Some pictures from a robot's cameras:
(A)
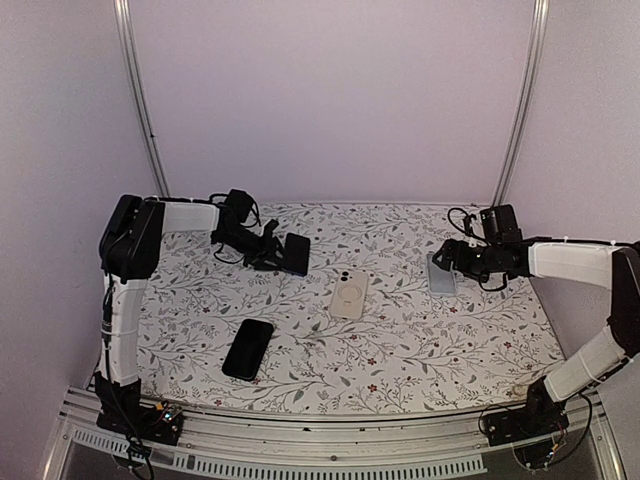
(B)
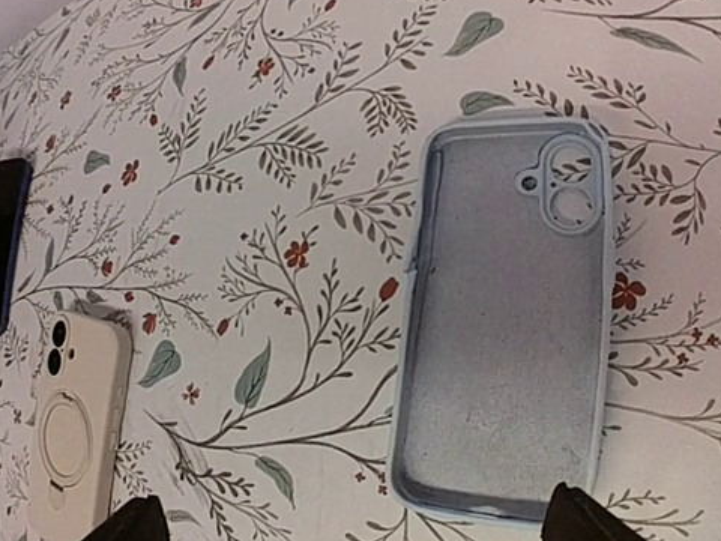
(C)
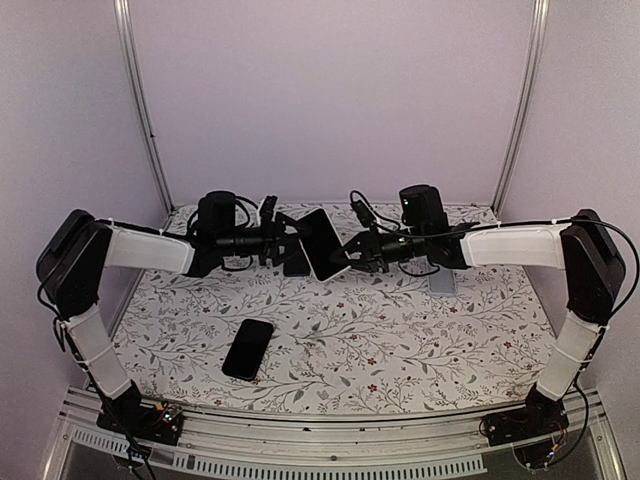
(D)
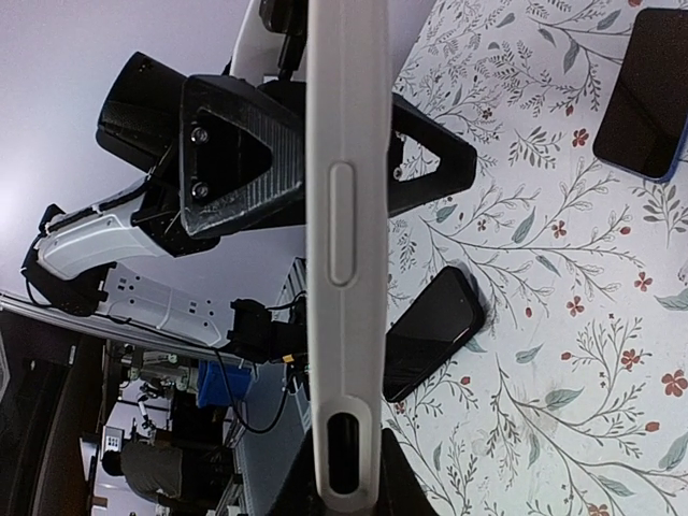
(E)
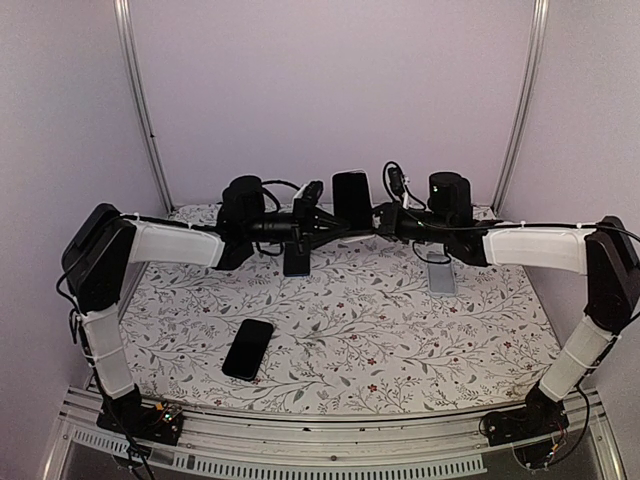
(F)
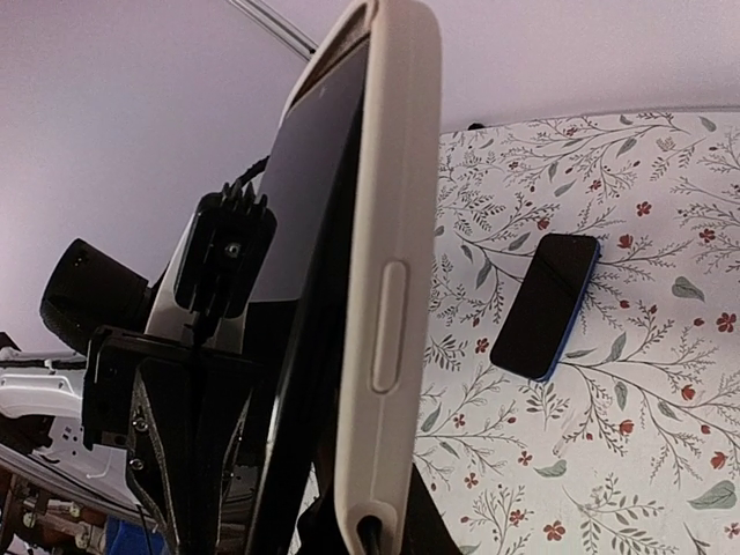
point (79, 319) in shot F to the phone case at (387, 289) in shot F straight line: 8.7in
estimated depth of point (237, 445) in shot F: 4.9in
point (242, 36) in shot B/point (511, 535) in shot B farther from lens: Point (242, 36) in shot B
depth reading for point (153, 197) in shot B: 10.9in
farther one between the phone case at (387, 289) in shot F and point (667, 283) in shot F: Point (667, 283) in shot F
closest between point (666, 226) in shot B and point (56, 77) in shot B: Point (666, 226) in shot B
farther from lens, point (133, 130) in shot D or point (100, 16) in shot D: Point (100, 16) in shot D
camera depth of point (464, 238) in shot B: 7.6in
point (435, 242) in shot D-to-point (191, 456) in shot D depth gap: 73.9in
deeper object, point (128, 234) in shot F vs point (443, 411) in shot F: Point (128, 234) in shot F
